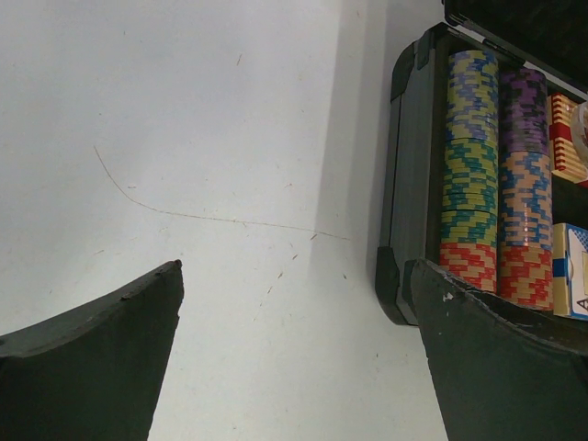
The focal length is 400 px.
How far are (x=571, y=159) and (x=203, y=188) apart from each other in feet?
0.89

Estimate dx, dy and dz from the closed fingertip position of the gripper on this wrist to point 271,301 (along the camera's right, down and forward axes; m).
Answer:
(-0.014, 0.030, 0.092)

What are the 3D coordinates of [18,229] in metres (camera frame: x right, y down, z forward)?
(-0.135, 0.004, 0.195)

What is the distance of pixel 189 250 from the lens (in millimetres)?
227

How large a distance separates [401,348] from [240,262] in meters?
0.13

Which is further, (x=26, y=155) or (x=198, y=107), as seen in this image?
(x=198, y=107)

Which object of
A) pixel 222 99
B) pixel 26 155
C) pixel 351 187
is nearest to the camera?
pixel 26 155

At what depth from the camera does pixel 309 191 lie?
0.869 ft

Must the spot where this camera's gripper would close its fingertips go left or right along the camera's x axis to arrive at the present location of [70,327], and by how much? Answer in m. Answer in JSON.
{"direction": "left", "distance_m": 0.049}

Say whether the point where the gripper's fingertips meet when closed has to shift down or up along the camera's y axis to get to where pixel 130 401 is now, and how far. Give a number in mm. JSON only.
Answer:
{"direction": "down", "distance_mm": 28}

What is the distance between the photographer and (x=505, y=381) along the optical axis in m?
0.08

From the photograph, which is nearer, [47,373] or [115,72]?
[47,373]

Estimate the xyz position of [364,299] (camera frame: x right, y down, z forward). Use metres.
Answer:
(0.048, 0.053, 0.268)

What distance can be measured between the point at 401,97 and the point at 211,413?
0.794 feet

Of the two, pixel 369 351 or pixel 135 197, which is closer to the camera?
pixel 135 197

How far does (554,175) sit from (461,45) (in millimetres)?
119

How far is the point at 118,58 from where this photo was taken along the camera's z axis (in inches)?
9.00

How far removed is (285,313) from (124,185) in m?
0.12

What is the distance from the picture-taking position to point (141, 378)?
0.11m

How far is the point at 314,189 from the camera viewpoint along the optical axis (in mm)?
267

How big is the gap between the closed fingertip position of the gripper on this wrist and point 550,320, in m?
0.08

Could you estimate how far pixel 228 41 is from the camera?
0.26 meters

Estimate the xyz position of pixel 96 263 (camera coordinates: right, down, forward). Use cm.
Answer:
(-10.2, 2.2, 20.6)

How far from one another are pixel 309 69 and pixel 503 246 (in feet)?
0.59

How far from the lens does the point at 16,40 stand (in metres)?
0.21

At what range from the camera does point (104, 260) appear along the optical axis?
0.681ft

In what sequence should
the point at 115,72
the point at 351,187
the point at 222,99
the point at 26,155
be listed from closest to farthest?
the point at 26,155
the point at 115,72
the point at 222,99
the point at 351,187
